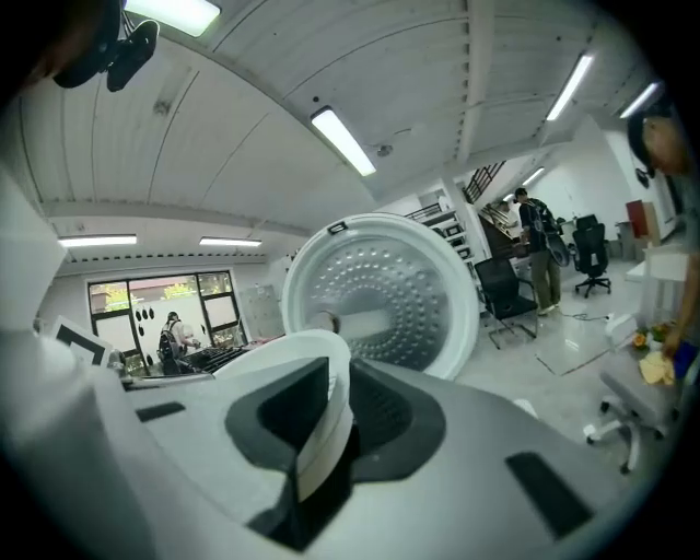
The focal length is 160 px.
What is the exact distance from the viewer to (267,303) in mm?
4234

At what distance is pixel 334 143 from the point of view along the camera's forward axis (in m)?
1.344

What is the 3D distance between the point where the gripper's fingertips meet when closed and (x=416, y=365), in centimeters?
14.7

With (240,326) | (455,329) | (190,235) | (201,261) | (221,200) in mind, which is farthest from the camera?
(240,326)

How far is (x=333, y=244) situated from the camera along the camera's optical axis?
22.9cm

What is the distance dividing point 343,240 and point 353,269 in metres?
0.043

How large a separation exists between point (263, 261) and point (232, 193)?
2886 millimetres

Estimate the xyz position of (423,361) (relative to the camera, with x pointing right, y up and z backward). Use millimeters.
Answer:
(107, -105, -187)

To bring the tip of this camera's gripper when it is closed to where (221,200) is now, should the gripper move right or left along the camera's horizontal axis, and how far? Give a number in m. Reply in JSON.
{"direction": "left", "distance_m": 1.713}

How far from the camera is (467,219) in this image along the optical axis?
2.477 m

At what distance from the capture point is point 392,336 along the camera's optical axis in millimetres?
204

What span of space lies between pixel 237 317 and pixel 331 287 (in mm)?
4605

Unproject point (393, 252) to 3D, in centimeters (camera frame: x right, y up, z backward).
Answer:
(6.7, 3.5, -20.1)

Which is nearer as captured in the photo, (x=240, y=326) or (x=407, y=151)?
(x=407, y=151)

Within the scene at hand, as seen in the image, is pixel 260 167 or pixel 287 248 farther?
pixel 287 248

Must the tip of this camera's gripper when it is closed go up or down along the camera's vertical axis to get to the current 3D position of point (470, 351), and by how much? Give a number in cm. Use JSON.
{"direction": "down", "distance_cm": 2.9}

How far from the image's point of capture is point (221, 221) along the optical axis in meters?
2.236

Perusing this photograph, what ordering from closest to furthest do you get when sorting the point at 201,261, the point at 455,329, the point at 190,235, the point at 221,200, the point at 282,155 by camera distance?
1. the point at 455,329
2. the point at 282,155
3. the point at 221,200
4. the point at 190,235
5. the point at 201,261

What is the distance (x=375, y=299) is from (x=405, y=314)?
0.140ft

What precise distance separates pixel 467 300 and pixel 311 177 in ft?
8.604

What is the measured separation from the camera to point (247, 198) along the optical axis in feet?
7.087

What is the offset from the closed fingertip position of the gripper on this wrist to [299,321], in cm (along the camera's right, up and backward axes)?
(-5.8, -1.2, -14.7)

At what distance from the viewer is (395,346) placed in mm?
202

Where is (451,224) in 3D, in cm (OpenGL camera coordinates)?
(191.4, 95.3, -245.9)

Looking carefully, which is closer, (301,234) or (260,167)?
(260,167)

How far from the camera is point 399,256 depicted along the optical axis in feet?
0.652

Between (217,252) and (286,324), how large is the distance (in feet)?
14.302
